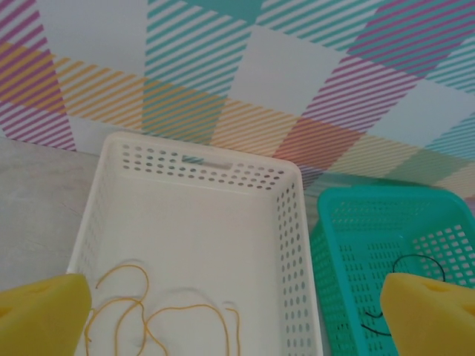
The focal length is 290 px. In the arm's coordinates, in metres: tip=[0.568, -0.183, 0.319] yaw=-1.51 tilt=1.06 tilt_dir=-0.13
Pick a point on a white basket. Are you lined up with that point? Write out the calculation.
White basket: pixel (200, 148)
Going straight down, the gripper lands at: (153, 344)
Error right in the image ≈ 0.022 m
Error up in the image ≈ 0.214 m
Image right, in the arm's axes = (cos(yaw), sin(yaw)) = (cos(-1.51), sin(-1.51)) = (0.061, -0.998)
Image up, in the arm's axes = (-sin(yaw), cos(yaw)) = (0.998, 0.061)
Move = error right · image right + error up · image up = 0.022 · (0.061, -0.998) + 0.214 · (0.998, 0.061) = (0.215, -0.009) m
Target = tip + move = (0.568, -0.183) + (0.215, -0.009) = (0.783, -0.192) m
Distance to move = √(0.215² + (-0.009)²) = 0.215 m
Lined up (within 0.02 m)? 0.215 ≥ 0.02, so no
